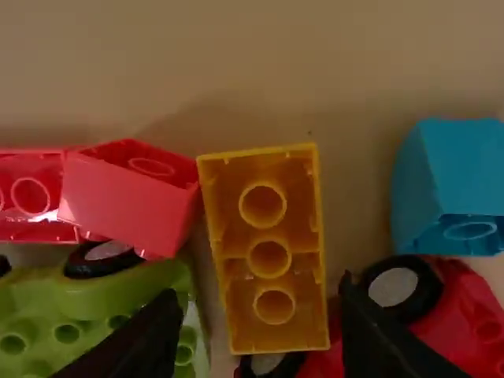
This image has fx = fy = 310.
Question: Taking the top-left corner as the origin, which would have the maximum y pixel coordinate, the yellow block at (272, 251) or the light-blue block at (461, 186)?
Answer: the yellow block

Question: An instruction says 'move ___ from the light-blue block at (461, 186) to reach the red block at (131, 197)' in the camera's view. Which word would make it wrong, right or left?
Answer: right

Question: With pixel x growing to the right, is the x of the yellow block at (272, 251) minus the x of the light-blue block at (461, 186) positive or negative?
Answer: negative

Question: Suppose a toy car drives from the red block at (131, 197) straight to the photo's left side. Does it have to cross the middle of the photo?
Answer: no

